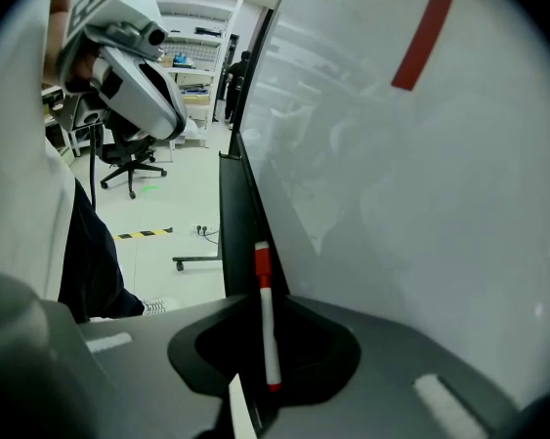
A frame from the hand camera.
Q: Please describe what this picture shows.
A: The picture shows a wide-angle view past grey gripper parts toward a red and white marker beside a glossy white board, with a person holding a white device on the left and an office chair and shelves in the background.
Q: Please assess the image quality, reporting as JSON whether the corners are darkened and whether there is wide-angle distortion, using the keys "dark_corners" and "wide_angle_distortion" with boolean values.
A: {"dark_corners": true, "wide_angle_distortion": true}
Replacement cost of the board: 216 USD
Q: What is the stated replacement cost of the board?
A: The stated replacement cost of the board is 216 USD.
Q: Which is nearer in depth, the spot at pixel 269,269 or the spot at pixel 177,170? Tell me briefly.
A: The spot at pixel 269,269 is nearer.
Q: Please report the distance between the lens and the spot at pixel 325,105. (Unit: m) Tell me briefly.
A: I'd say 0.074 m.
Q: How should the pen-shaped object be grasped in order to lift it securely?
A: Gently, around the middle of its barrel.
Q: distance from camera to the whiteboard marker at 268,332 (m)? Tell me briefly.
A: The depth is 0.099 m.
